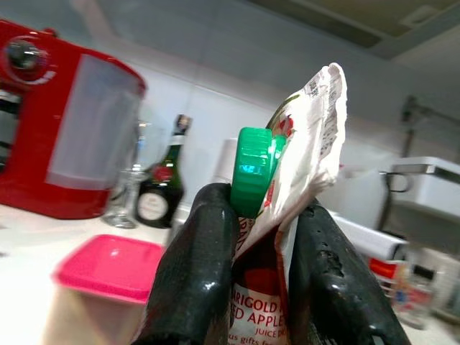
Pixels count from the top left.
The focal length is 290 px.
The longest visible dimension of the green screw cap located at [257, 150] is 1.0 inches.
A grasp on the green screw cap located at [257, 150] requires a jaw opening of about 0.4 inches.
The distance from the camera to the green screw cap located at [257, 150] is 3.1 inches.
